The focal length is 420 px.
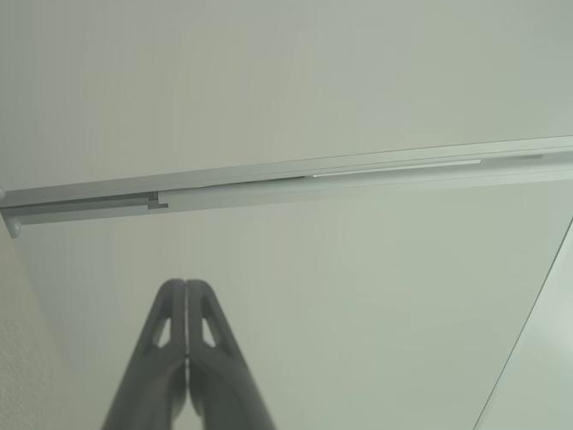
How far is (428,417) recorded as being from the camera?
948mm

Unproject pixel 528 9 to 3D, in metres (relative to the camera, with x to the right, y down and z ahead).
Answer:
(0.267, -0.230, 0.543)

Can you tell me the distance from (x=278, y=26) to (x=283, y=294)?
0.414 m

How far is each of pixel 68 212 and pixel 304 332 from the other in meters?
0.456

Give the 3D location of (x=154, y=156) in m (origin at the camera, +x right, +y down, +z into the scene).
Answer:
(-0.189, -0.084, 0.589)

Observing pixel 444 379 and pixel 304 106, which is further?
pixel 444 379

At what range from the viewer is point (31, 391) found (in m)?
0.330

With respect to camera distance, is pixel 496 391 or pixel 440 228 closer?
pixel 440 228

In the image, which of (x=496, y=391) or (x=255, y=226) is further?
(x=496, y=391)

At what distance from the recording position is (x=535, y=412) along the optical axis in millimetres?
969

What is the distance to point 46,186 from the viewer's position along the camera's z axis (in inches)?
22.63

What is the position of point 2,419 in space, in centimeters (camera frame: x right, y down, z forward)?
(-20.9, 15.4, 27.0)

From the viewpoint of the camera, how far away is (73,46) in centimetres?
49.3

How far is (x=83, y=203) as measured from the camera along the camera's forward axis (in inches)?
23.75

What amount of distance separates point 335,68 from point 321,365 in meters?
0.533

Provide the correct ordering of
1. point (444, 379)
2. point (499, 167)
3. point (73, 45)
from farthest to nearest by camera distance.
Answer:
point (444, 379) > point (499, 167) > point (73, 45)

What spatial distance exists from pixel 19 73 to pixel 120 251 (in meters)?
0.301

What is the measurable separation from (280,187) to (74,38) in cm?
34.0

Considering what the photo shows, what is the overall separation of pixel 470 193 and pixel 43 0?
62.1 cm

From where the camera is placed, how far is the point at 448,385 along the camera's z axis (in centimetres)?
89.0

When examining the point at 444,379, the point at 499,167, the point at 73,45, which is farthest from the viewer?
the point at 444,379

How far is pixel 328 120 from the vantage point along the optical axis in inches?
23.20

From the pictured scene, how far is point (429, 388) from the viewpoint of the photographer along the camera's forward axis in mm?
888
